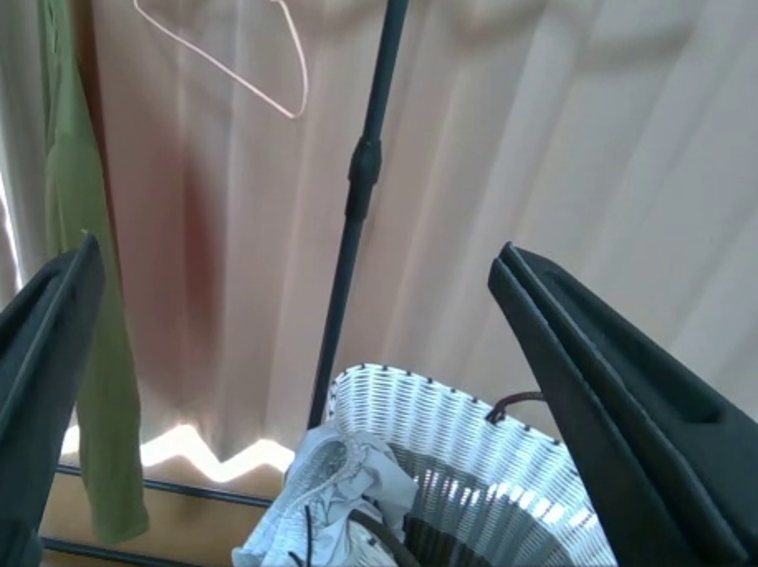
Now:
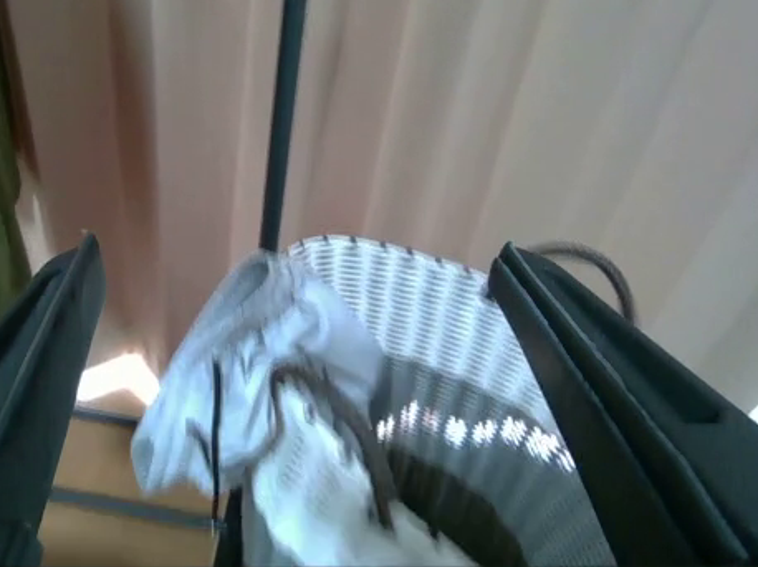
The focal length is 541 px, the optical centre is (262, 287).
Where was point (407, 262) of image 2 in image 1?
[428, 388]
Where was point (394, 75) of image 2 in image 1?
[418, 239]
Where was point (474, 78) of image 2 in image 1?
[480, 241]
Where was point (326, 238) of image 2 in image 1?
[364, 367]
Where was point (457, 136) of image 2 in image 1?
[466, 279]
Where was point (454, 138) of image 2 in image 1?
[463, 280]
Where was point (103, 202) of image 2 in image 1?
[178, 320]
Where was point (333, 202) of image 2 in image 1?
[365, 324]
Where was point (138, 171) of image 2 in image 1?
[209, 299]
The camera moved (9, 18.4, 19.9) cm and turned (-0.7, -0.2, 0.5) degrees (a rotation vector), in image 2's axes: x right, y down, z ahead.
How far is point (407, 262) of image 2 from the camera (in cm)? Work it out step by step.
In image 1: (428, 388)
Lens distortion: small
Corrected for the turn = (428, 388) rotated by (0.7, 0.2, -0.5) degrees = (431, 380)
Disparity in y = 380 - 262 = 118 px
Pixels from centre = 380 - 287 = 93 px
Depth = (focal length × move down - pixels from centre × move ahead) / disparity = (541 × 18.4 - 93 × 19.9) / 118 = (9954.4 - 1850.7) / 118 = 8103.7 / 118 = 68.7 cm
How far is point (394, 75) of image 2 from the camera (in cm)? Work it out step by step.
In image 1: (418, 239)
Lens distortion: small
Corrected for the turn = (418, 239) rotated by (0.7, 0.2, -0.5) degrees = (420, 231)
Disparity in y = 231 - 75 = 156 px
Pixels from centre = 231 - 287 = -56 px
Depth = (focal length × move down - pixels from centre × move ahead) / disparity = (541 × 18.4 - (-56) × 19.9) / 156 = (9954.4 - (-1114.4)) / 156 = 11068.8 / 156 = 71.0 cm
